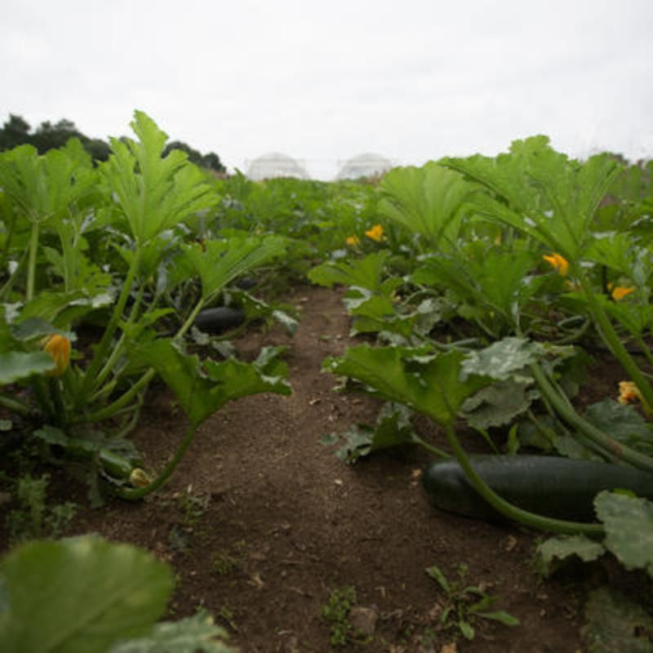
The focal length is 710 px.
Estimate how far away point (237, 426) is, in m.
1.840
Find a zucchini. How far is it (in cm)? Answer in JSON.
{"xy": [104, 457], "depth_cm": 146.4}
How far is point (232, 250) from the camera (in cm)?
160.4
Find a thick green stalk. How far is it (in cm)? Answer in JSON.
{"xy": [108, 335], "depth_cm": 147.9}
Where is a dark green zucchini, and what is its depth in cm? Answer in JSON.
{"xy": [219, 319], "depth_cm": 241.9}
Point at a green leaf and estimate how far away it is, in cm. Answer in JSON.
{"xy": [542, 193], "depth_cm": 138.6}
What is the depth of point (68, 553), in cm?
77.8
